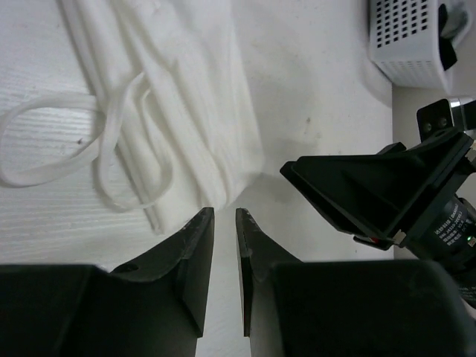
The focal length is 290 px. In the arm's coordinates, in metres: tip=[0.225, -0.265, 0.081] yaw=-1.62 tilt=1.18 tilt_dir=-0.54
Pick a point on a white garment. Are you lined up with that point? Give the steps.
White garment: at (162, 59)
Where the gripper would land if lowered straight down: (151, 212)
Gap right in the image ≈ -0.004 m
Gap up in the image ≈ 0.099 m
Image right, in the arm's axes = (cos(yaw), sin(yaw)) = (cos(-1.62), sin(-1.62)) = (-0.049, -0.999)
Image up, in the arm's axes = (-sin(yaw), cos(yaw)) = (0.999, -0.049)
Move = gap right × image right + gap up × image up = -0.004 × (-0.049, -0.999) + 0.099 × (0.999, -0.049) = (0.099, -0.001) m
New position = tip + move = (0.225, -0.265) + (0.099, -0.001) = (0.324, -0.266) m
Distance to move = √(0.099² + (-0.001)²) = 0.099 m
Lined up (within 0.02 m)? 0.099 ≥ 0.02, so no
